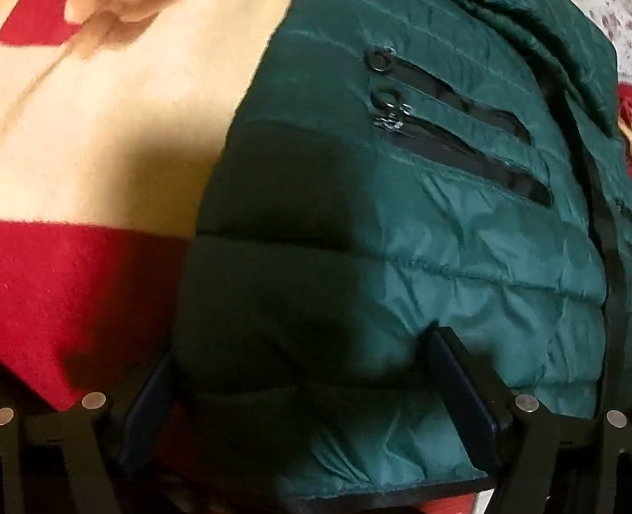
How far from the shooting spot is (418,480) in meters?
0.10

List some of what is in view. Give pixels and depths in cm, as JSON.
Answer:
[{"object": "green jacket", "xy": [371, 225], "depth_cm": 10.9}]

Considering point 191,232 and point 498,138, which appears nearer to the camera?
point 191,232

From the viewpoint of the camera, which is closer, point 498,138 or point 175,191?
point 175,191

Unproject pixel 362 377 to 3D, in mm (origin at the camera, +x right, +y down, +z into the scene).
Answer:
(14, 36, 99)

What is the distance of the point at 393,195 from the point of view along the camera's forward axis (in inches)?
4.51

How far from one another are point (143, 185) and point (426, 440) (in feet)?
0.42

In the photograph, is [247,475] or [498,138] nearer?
[247,475]

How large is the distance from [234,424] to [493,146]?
160 millimetres

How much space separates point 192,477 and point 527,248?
15.5 centimetres

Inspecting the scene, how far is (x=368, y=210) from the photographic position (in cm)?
10.9

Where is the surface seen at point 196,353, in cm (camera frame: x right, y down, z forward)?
(-3.3, 2.7, 9.1)

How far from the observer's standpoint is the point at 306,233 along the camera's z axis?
101 millimetres

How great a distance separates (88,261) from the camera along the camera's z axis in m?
0.10

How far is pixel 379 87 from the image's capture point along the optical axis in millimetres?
130

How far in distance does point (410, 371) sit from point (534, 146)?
0.503 ft

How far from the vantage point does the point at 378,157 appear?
0.12m

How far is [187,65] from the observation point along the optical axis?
120 millimetres
